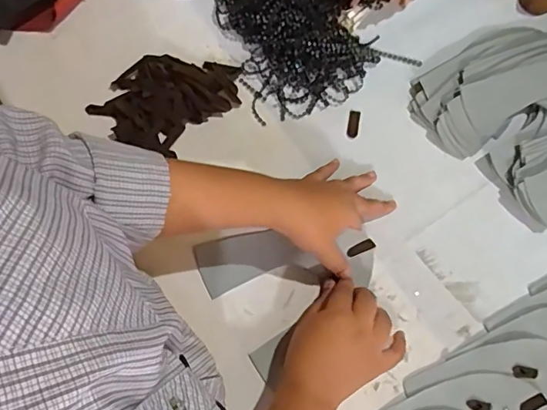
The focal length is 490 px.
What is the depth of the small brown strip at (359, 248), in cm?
46.5
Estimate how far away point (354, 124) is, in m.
0.518
